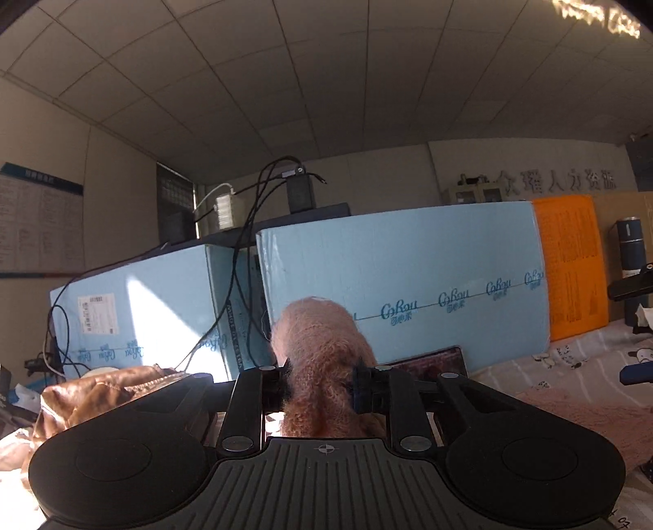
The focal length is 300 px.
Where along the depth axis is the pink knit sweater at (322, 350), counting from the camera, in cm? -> Approx. 11.8 centimeters.
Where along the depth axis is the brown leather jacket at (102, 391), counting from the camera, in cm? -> Approx. 29.8 centimeters.
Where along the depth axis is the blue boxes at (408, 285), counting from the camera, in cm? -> Approx. 40.9 centimeters.
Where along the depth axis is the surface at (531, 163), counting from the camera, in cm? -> Approx. 362.5 centimeters.
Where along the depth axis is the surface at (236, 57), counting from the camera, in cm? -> Approx. 174.3 centimeters.
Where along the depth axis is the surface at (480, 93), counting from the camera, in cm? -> Approx. 255.3 centimeters.
